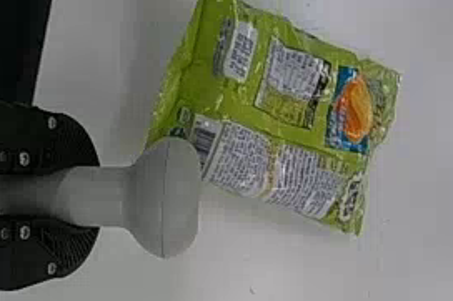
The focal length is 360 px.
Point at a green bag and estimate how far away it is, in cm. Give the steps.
Location: (275, 100)
Edge pixels: (243, 195), (314, 37)
Span in pixels = √((314 − 243)² + (195 − 37)²) = 173 px
Physical span ≈ 14.4 cm
Distance from the camera = focal length × physical span / span in pixels = 360 × 14.4 / 173 = 30.0 cm
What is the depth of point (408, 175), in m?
0.425
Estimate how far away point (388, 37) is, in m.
0.384
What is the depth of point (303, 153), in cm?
30.7
